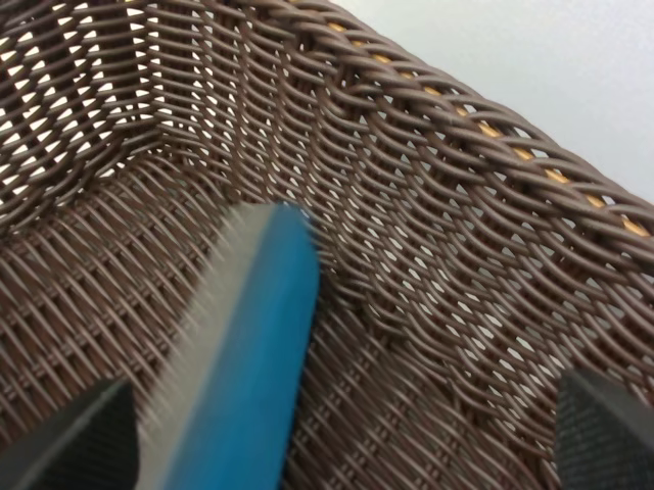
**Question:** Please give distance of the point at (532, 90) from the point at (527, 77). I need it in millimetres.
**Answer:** Roughly 7 millimetres.

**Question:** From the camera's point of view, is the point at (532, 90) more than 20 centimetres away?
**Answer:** Yes.

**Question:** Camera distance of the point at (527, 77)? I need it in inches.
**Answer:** Roughly 12.5 inches.

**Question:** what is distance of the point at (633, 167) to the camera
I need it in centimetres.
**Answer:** Roughly 30.1 centimetres.

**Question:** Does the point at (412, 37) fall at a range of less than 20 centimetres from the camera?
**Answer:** No.

